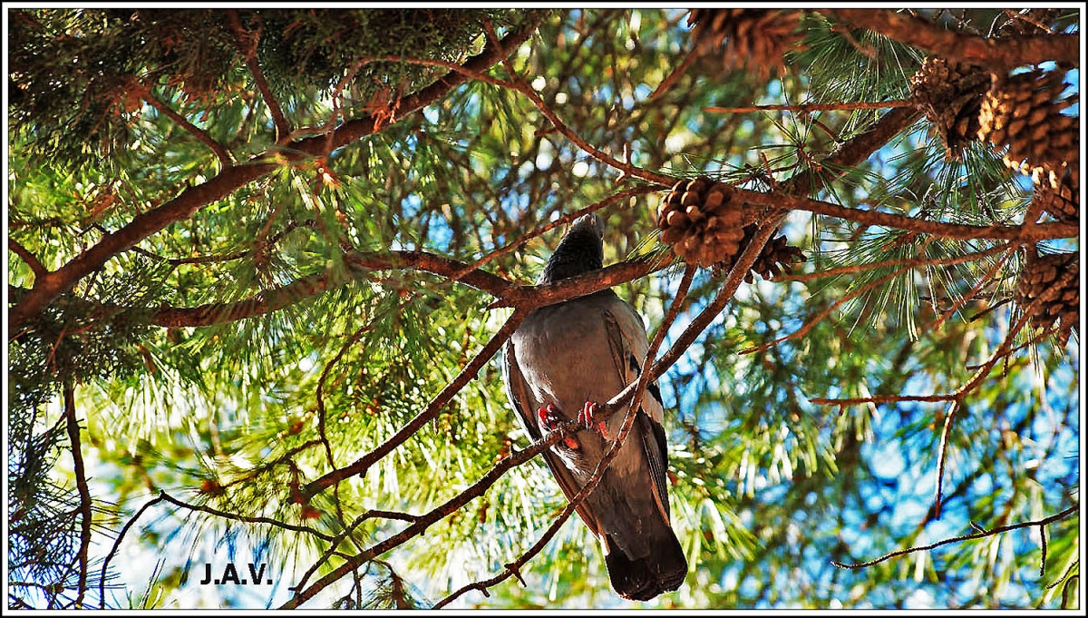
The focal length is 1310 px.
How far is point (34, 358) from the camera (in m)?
0.773
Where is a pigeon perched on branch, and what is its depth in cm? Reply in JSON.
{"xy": [575, 387], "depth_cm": 109.7}
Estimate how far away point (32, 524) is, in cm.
81.8
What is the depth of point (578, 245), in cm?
115.3
